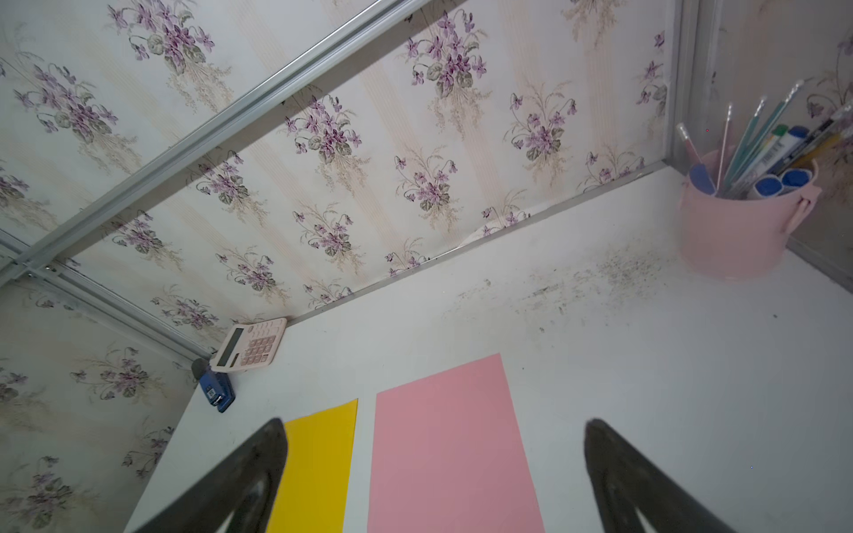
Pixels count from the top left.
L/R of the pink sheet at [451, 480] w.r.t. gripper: right
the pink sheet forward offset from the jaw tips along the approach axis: 15.4 cm
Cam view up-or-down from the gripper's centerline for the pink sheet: down
